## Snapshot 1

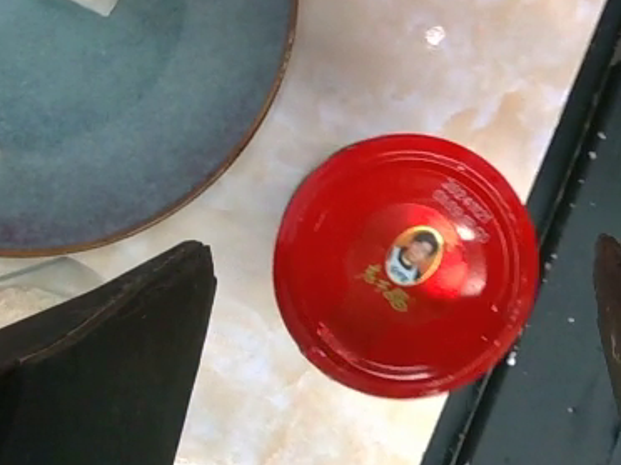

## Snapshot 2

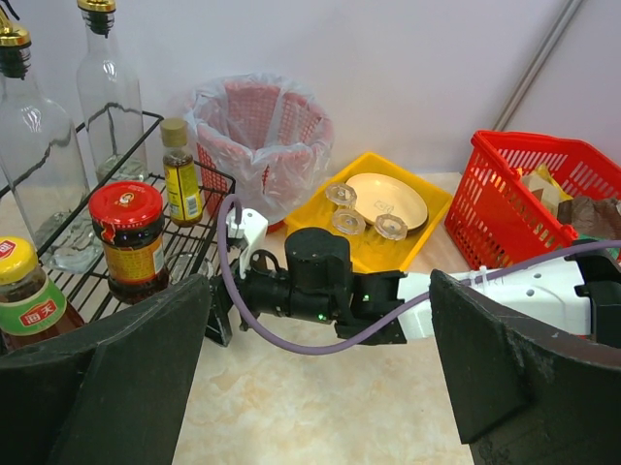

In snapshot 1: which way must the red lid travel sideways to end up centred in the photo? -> left
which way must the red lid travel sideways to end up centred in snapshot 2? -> right
